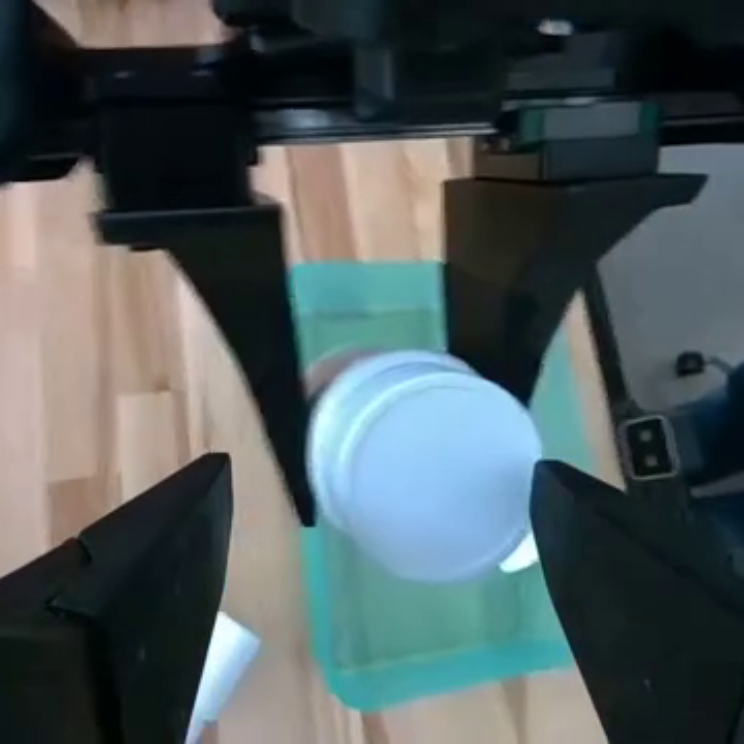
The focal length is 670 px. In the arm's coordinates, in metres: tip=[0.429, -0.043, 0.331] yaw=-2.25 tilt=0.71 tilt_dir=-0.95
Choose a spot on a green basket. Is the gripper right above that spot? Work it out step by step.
Green basket: at (412, 639)
Where the gripper would land: (392, 494)
Offset right in the picture ≈ 0.118 m
Offset up in the picture ≈ -0.037 m
Picture right, in the arm's axes = (cos(yaw), sin(yaw)) = (cos(-2.25), sin(-2.25)) = (-0.628, -0.778)
Picture up, in the arm's axes = (-sin(yaw), cos(yaw)) = (0.778, -0.628)
Move = offset right × picture right + offset up × picture up = 0.118 × (-0.628, -0.778) + (-0.037) × (0.778, -0.628) = (-0.103, -0.069) m
Goal = tip + move = (0.429, -0.043) + (-0.103, -0.069) = (0.326, -0.112) m
Length of the move = √((-0.103)² + (-0.069)²) = 0.124 m
Lined up (within 0.02 m)? 0.124 ≥ 0.02, so no
